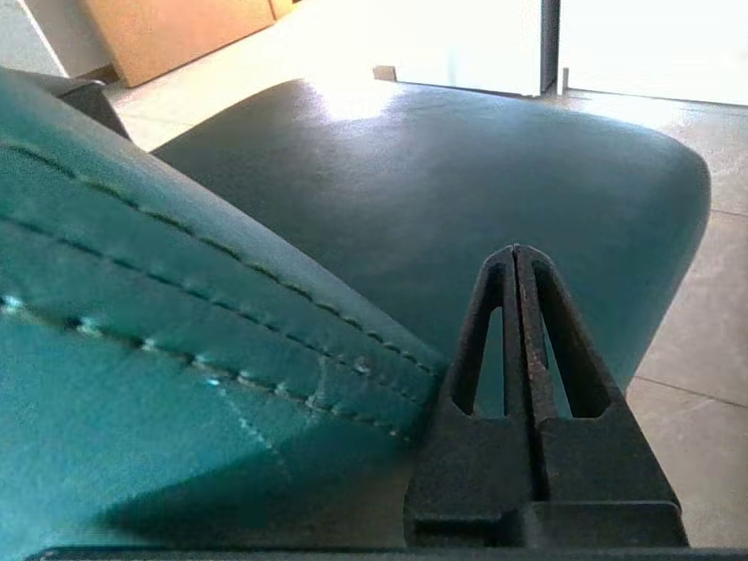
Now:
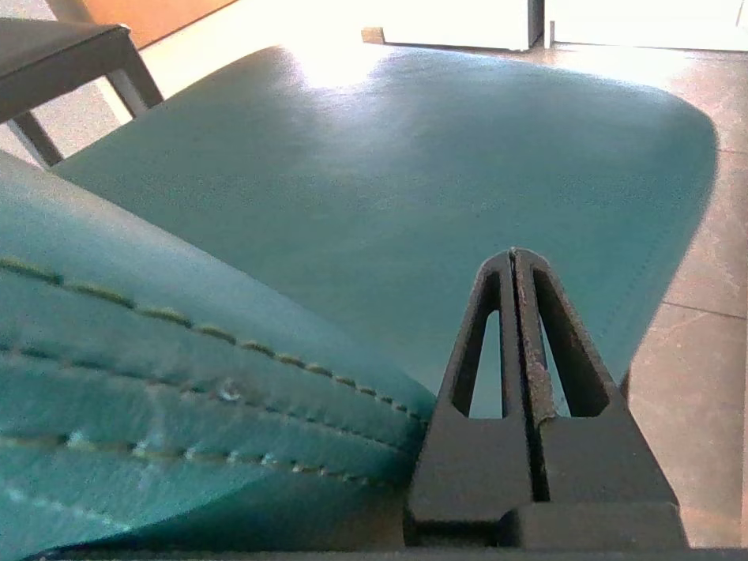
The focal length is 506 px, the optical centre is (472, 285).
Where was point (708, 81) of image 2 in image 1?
[724, 137]
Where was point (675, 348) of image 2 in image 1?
[676, 439]
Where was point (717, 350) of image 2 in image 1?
[723, 445]
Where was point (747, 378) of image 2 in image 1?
out of view
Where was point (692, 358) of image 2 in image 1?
[694, 453]
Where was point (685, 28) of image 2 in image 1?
[701, 81]
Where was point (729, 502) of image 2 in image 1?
out of view
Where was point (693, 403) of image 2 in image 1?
[693, 508]
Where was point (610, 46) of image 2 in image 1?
[624, 95]
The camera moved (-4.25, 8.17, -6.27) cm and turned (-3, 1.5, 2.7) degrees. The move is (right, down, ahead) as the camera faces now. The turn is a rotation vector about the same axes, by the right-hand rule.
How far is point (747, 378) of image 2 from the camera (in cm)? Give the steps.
Match in image 1: out of view, so can't triangulate
Estimated depth ~ 83.6 cm
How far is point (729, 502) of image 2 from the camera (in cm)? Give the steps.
Match in image 1: out of view, so can't triangulate
Estimated depth ~ 72.1 cm
